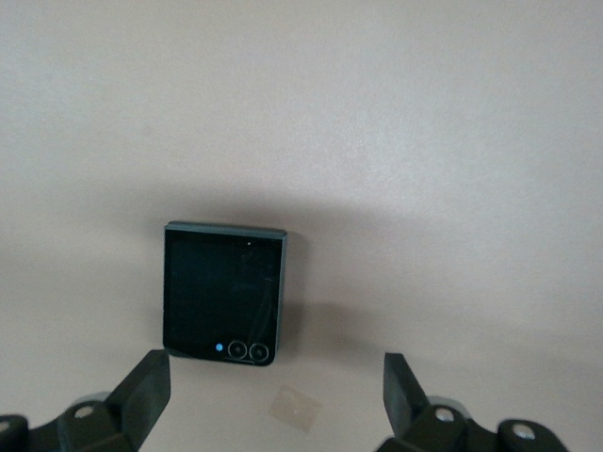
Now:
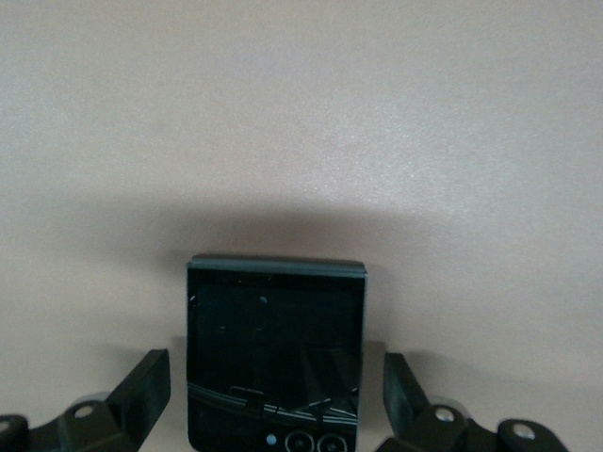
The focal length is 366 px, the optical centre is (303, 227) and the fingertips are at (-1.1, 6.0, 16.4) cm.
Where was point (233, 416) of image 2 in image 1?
[194, 331]
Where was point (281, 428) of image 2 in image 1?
[226, 339]
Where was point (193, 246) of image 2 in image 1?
[171, 215]
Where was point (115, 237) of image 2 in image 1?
[114, 208]
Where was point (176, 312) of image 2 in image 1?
[156, 260]
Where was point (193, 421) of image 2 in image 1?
[167, 333]
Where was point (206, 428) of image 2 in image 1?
[176, 338]
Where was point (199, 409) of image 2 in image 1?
[171, 325]
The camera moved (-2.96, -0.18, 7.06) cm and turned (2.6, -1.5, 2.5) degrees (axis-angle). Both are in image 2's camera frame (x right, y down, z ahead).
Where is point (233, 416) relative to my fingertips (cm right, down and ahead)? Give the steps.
Same point in image 1: (194, 331)
Lens distortion: small
Corrected for the turn = (194, 331) rotated by (-2.6, 1.5, -2.5) degrees = (208, 353)
Disparity in y = 353 − 416 = -63 px
Pixels from centre = 353 − 227 = 126 px
Depth = (focal length × move down − pixels from centre × move ahead) / disparity = (366 × (-0.18) − 126 × 7.06) / (-63) = (-65.88 − 889.56) / (-63) = -955.44 / (-63) = 15.2 cm
Right of the camera = (x − centre x) × depth / focal length = (233 − 303) × 15.2 / 366 = -2.9 cm
Down from the camera = (y − centre y) × depth / focal length = (416 − 227) × 15.2 / 366 = 7.8 cm
Offset = (right, down, depth) − fingertips = (-2.9, 7.8, 15.2) − (-1.1, 6.0, 16.4) = (-1.8, 1.8, -1.2) cm
Would closing now pinch that exact spot? maybe
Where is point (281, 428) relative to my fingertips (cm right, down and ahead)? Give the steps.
Same point in image 1: (226, 339)
Lens distortion: small
Corrected for the turn = (226, 339) rotated by (-2.6, 1.5, -2.5) degrees = (240, 360)
Disparity in y = 360 − 428 = -68 px
Pixels from centre = 360 − 227 = 133 px
Depth = (focal length × move down − pixels from centre × move ahead) / disparity = (366 × (-0.18) − 133 × 7.06) / (-68) = (-65.88 − 938.98) / (-68) = -1004.86 / (-68) = 14.8 cm
Right of the camera = (x − centre x) × depth / focal length = (281 − 303) × 14.8 / 366 = -0.9 cm
Down from the camera = (y − centre y) × depth / focal length = (428 − 227) × 14.8 / 366 = 8.1 cm
Offset = (right, down, depth) − fingertips = (-0.9, 8.1, 14.8) − (-1.1, 6.0, 16.4) = (0.2, 2.1, -1.6) cm
Would closing now pinch that exact spot? no
